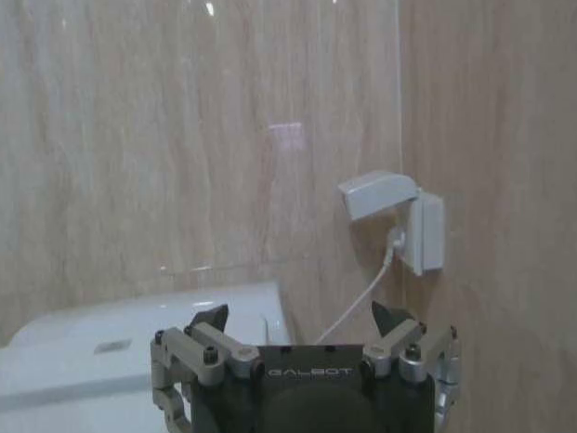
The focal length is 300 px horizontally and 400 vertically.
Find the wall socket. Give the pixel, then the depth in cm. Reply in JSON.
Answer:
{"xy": [413, 237], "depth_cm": 46.7}

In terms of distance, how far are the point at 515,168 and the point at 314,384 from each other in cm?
31.4

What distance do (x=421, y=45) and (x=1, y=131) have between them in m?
0.701

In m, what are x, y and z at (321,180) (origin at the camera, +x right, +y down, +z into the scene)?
(0.061, -0.049, 0.553)

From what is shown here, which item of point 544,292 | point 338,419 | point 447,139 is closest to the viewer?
point 338,419

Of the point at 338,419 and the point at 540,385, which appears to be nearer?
the point at 338,419

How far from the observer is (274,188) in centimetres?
55.1

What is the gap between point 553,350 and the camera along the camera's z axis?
0.937 ft

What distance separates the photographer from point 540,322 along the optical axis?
0.297 m

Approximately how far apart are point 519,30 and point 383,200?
20.9 centimetres

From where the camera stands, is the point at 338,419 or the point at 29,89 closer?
the point at 338,419

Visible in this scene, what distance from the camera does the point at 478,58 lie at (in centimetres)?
35.3

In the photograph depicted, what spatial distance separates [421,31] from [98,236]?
1.982 ft

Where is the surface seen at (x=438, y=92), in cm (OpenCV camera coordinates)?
(21.6, -13.4, 43.3)

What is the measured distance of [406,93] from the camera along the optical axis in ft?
1.692

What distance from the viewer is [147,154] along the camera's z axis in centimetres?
53.4

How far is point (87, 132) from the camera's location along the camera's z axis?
524mm

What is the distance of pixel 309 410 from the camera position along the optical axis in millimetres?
104
